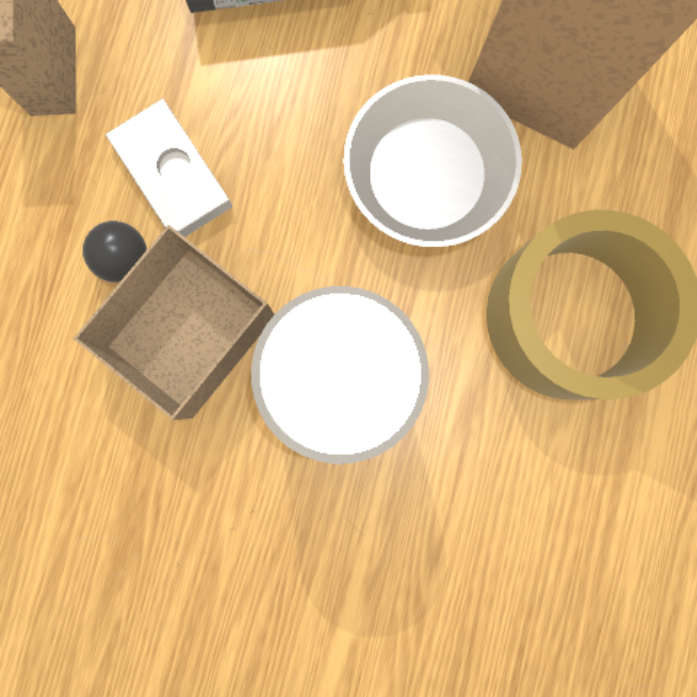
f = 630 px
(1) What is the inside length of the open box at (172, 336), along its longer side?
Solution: 73 millimetres
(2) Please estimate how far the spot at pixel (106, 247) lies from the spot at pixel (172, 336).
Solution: 62 millimetres
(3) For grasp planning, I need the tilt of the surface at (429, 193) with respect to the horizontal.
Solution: 0 degrees
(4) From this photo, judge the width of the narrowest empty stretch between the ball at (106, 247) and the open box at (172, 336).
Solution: 8 millimetres
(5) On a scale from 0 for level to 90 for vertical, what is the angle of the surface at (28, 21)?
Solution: 90 degrees
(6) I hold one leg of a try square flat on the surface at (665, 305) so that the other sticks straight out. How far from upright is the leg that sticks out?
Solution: 90 degrees
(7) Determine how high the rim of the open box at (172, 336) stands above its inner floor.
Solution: 46 millimetres
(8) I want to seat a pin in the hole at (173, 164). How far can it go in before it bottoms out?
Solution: 6 millimetres
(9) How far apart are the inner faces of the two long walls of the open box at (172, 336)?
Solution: 63 millimetres
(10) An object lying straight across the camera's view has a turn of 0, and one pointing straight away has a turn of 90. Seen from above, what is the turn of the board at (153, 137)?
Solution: 57 degrees
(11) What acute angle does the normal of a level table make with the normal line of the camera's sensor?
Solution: 5 degrees
